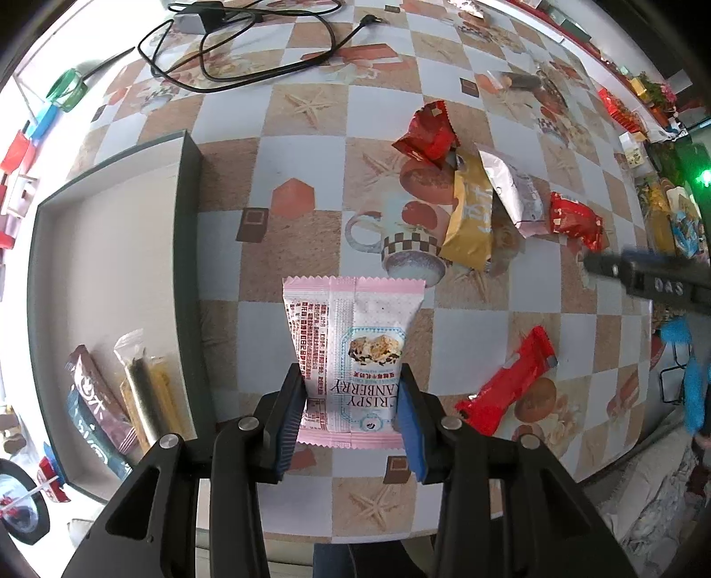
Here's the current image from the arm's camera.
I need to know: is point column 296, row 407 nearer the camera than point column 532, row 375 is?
yep

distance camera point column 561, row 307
189 mm

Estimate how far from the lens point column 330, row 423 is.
108 mm

